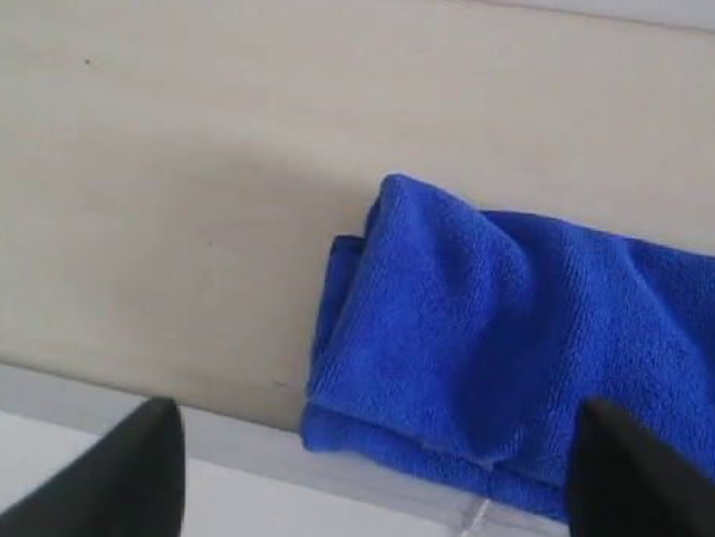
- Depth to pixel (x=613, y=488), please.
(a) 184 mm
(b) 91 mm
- (b)
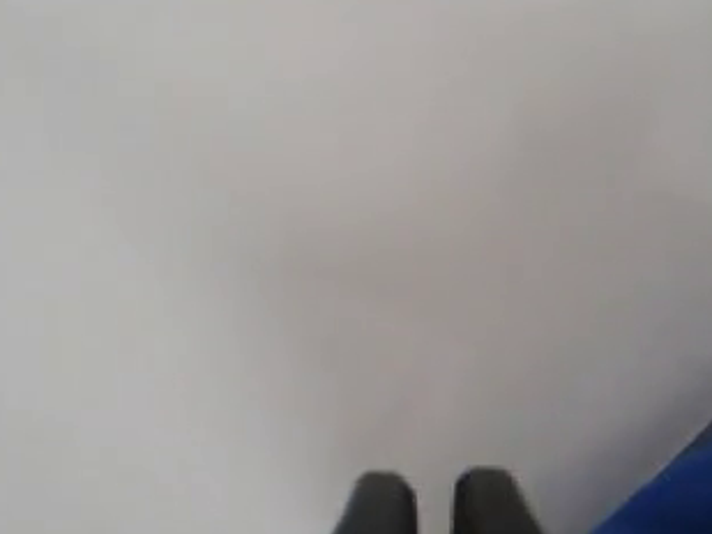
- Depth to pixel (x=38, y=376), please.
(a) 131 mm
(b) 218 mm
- (b)
